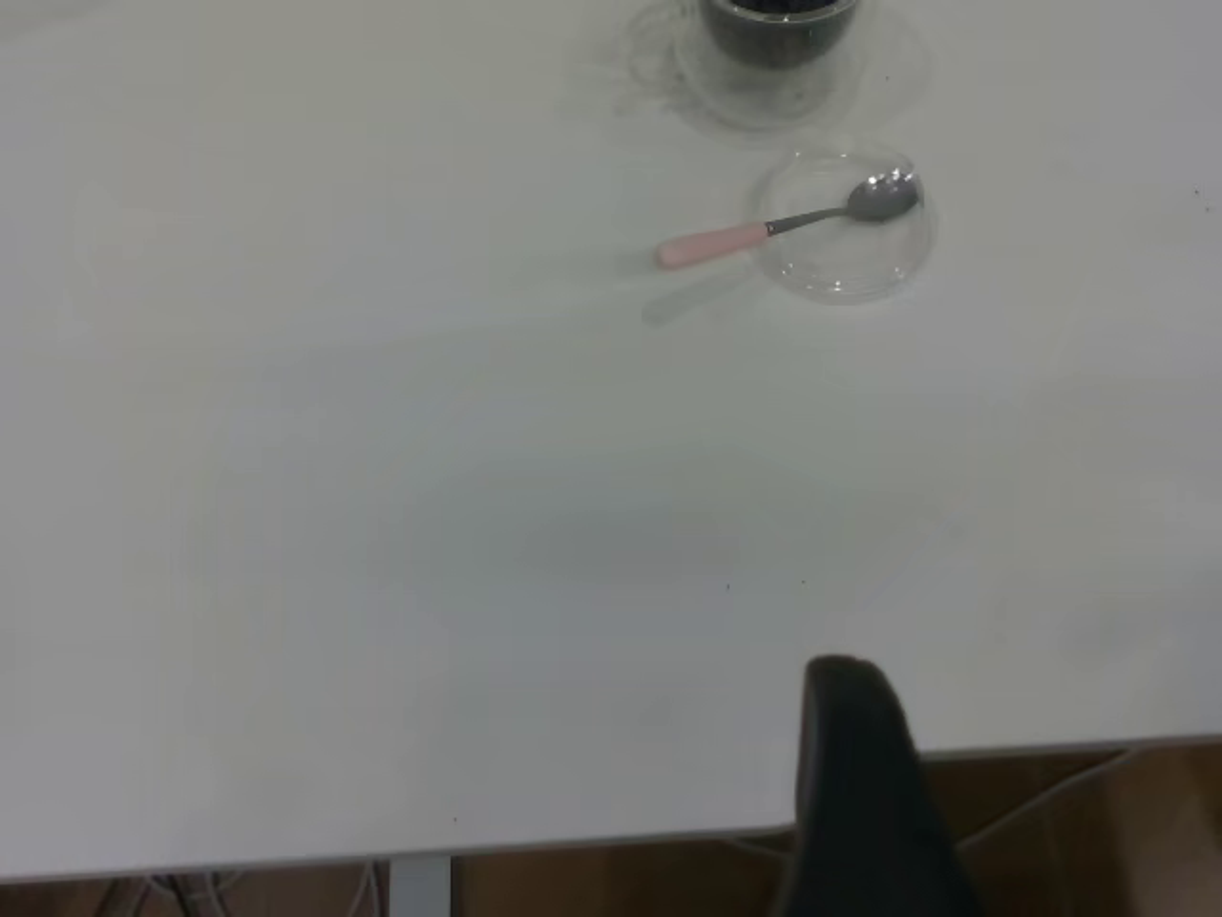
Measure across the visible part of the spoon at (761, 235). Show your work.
Actual size ≈ 13.0 cm
Edges: (661, 267), (916, 187)
Size in the image = √((916 - 661)² + (267 - 187)²) = 267 px
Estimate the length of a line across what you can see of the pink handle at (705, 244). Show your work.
Actual size ≈ 5.5 cm
Edges: (657, 259), (767, 227)
Size in the image = √((767 - 657)² + (259 - 227)²) = 115 px
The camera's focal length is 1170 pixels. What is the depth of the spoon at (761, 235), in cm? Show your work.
Depth = focal length × actual size / size in the image = 1170 × 13.0 / 267 = 57.0 cm
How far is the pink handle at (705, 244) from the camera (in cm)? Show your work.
Depth = focal length × actual size / size in the image = 1170 × 5.5 / 115 = 56.0 cm
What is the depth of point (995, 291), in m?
0.549
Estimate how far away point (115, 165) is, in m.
0.592
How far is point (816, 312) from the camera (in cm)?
54.6
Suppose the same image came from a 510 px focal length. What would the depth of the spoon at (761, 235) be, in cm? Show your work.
Depth = focal length × actual size / size in the image = 510 × 13.0 / 267 = 24.8 cm
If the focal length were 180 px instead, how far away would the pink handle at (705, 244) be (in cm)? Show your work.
Depth = focal length × actual size / size in the image = 180 × 5.5 / 115 = 8.6 cm
